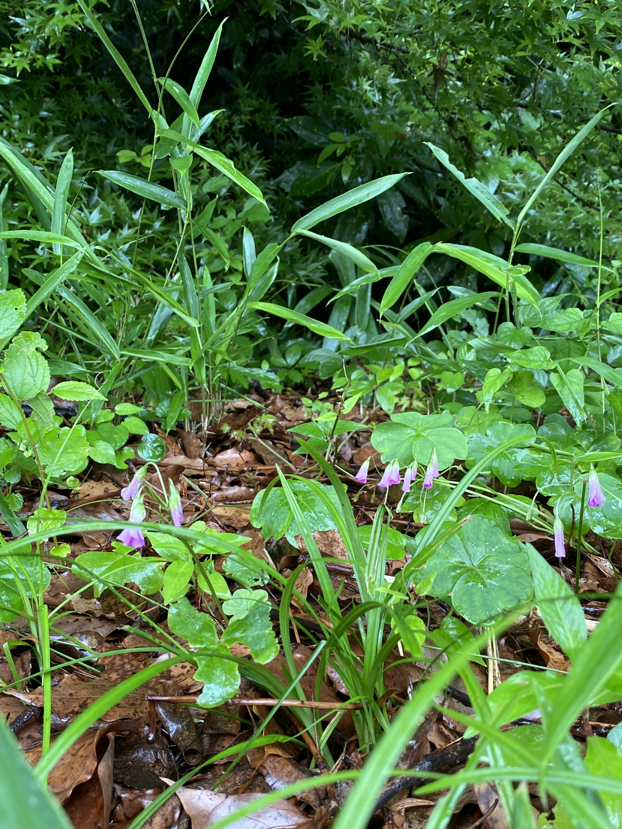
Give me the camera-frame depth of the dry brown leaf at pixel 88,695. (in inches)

Roughly 14.2 in.

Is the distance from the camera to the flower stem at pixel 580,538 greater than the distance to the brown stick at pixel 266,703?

Yes.

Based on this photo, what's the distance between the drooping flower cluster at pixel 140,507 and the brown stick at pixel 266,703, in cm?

Roughly 10.9 cm.

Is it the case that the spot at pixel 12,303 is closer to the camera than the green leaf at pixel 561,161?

Yes.

